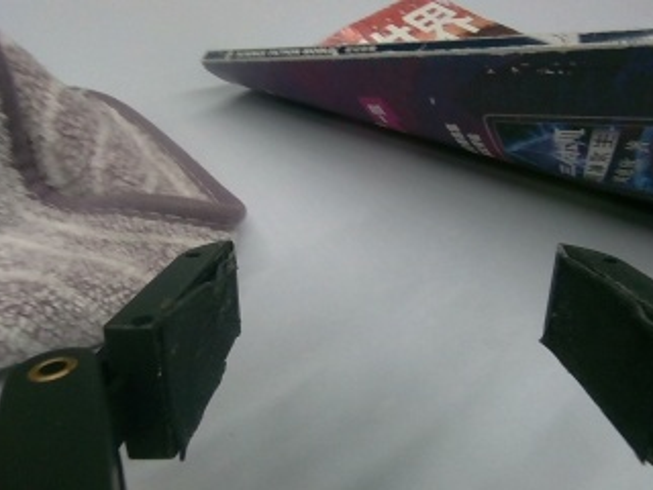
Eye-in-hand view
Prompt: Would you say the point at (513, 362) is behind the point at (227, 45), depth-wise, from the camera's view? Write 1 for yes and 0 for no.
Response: 0

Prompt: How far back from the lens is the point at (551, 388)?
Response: 13.3 centimetres

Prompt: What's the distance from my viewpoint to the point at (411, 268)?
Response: 15.8 centimetres

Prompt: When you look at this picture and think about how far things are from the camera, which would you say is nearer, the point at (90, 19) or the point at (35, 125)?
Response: The point at (35, 125)

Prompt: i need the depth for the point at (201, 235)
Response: 13.5 centimetres

